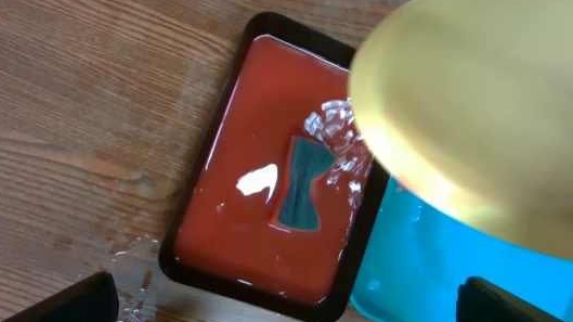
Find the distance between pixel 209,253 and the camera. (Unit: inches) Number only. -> 13.8
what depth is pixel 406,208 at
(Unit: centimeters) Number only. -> 39.5
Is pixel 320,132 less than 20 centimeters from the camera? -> No
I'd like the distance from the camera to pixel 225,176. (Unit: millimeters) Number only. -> 358
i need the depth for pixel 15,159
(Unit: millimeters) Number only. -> 331
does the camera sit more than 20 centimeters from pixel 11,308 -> Yes
